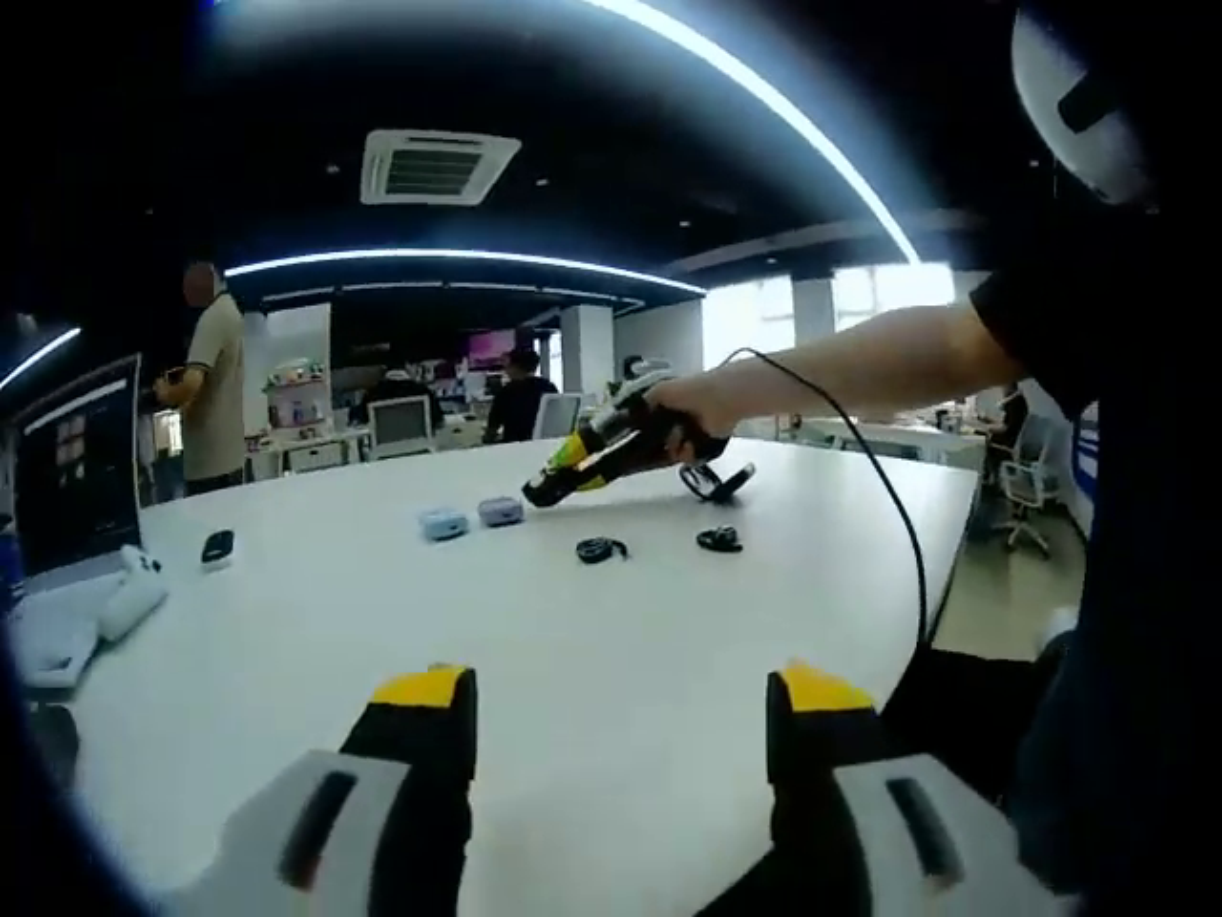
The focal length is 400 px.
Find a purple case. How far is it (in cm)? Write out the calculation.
Position in the image: (501, 511)
Opposite edges: (478, 515), (523, 508)
Size in pixels = √((523 - 478)² + (515 - 508)²) = 46 px
Physical size ≈ 5.2 cm
Depth = focal length × physical size / size in pixels = 400 × 5.2 / 46 = 45.2 cm
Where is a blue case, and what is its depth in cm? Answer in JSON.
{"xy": [443, 524], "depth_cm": 38.4}
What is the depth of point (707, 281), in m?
5.354
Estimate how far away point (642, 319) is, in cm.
660.6
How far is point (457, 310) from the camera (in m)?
5.607
